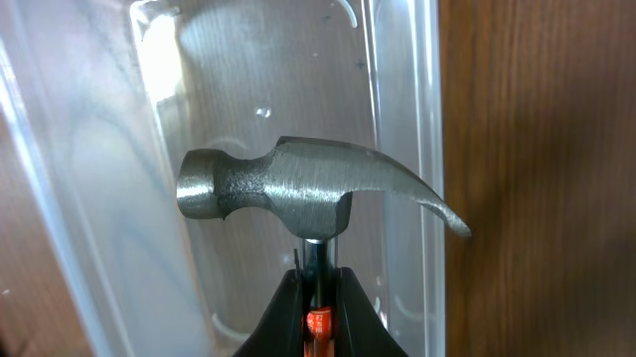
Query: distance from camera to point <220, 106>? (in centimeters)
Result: approx. 23.5 centimeters
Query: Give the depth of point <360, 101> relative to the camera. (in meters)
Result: approx. 0.233 meters
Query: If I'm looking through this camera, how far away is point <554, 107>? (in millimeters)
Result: approx. 232 millimeters
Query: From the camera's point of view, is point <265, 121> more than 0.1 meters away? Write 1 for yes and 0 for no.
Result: 1
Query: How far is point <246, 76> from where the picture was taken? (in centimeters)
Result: approx. 22.9 centimeters
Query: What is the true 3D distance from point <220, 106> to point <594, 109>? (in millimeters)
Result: approx. 272 millimeters
